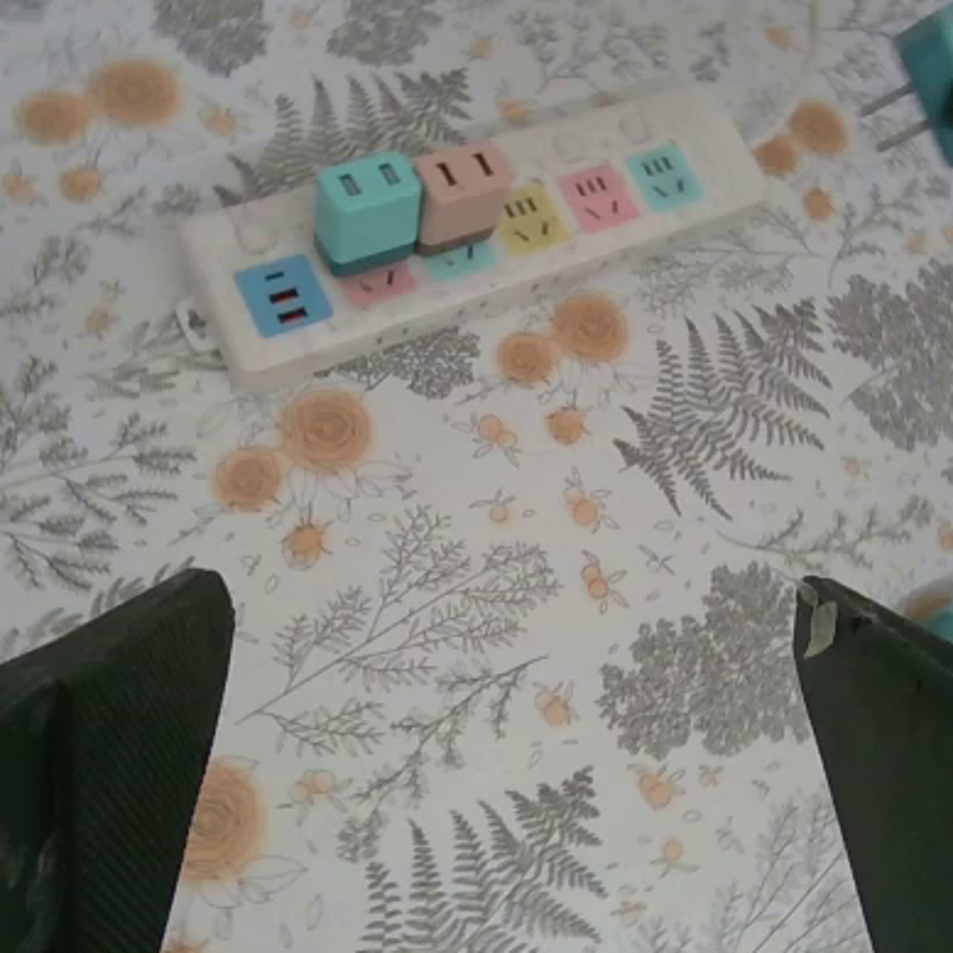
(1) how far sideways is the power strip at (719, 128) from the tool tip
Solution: right 112 mm
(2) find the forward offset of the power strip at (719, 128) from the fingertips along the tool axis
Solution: 397 mm
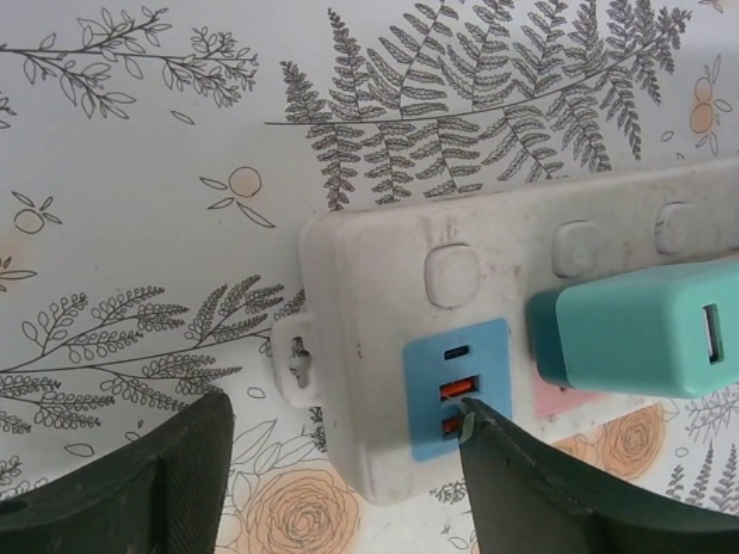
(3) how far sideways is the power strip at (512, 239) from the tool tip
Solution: right 45 mm
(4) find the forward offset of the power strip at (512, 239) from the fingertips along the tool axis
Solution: 33 mm
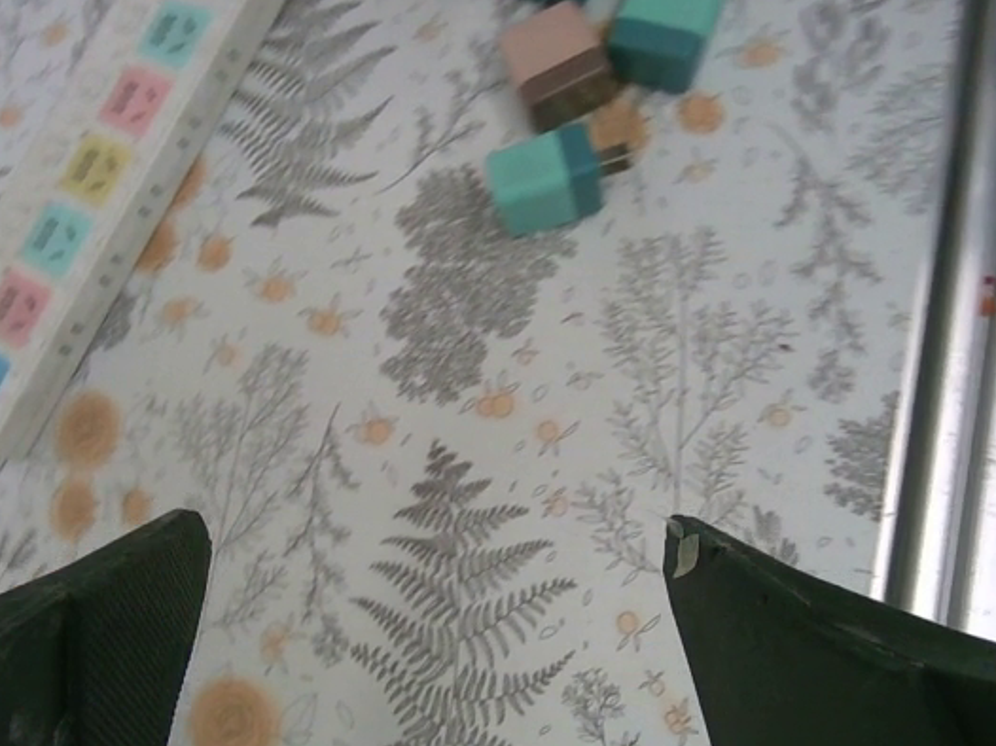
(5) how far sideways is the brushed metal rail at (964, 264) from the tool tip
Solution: right 220 mm
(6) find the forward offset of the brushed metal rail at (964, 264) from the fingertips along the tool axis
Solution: 172 mm
